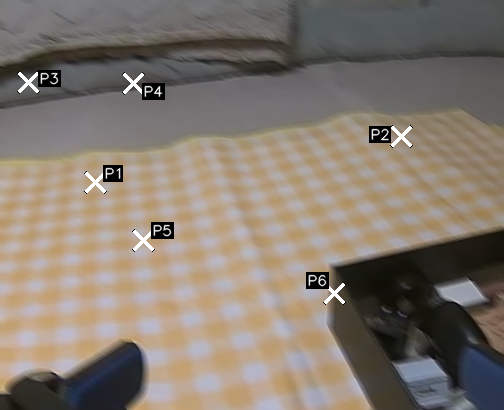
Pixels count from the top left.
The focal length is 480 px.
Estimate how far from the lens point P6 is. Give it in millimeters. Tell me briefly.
Approximately 398 mm.
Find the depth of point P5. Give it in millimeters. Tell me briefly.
Depth: 559 mm.
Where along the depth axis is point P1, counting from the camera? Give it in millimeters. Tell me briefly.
I'd estimate 670 mm.
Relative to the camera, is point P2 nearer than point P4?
yes
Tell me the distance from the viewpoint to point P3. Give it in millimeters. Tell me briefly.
Somewhere near 948 mm.
